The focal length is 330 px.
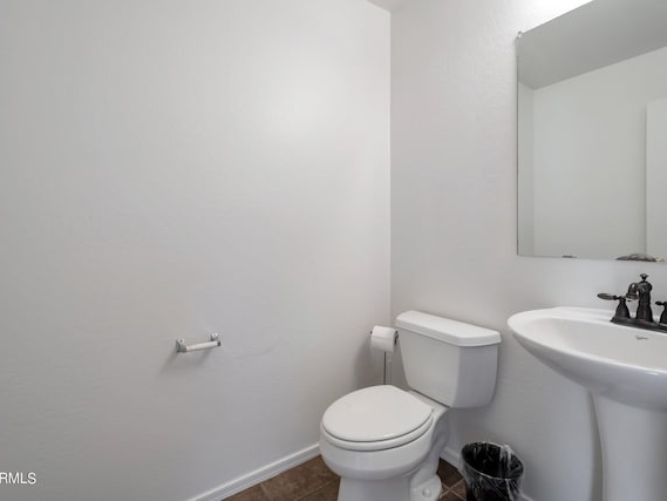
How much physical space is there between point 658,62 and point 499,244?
29.3 inches

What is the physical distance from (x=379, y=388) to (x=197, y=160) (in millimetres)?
1244

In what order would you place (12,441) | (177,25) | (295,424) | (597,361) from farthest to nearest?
(295,424) → (177,25) → (12,441) → (597,361)

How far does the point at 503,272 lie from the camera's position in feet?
4.70

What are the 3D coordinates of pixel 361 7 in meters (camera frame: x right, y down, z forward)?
(0.15, -1.30, 1.80)

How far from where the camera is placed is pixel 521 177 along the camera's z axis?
137 centimetres

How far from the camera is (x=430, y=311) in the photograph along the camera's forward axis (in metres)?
1.73

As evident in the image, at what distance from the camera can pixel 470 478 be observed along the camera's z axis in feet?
4.31

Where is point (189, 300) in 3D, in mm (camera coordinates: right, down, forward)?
(-582, 203, 1337)

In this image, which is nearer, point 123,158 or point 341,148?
point 123,158

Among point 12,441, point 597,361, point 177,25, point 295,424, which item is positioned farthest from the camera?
point 295,424

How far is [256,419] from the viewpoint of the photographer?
4.99 ft

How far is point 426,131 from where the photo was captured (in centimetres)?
173

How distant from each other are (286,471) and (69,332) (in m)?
1.14

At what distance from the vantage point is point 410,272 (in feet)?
6.03

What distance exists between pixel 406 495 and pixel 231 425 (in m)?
0.76

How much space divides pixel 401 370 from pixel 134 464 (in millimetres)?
1336

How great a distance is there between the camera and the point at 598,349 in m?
1.06

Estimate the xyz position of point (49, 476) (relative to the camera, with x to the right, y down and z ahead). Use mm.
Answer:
(-944, 752, 1093)

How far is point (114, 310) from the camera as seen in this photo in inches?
46.7

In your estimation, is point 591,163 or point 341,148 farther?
point 341,148

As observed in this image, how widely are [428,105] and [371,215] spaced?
63 centimetres

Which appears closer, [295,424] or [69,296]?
[69,296]
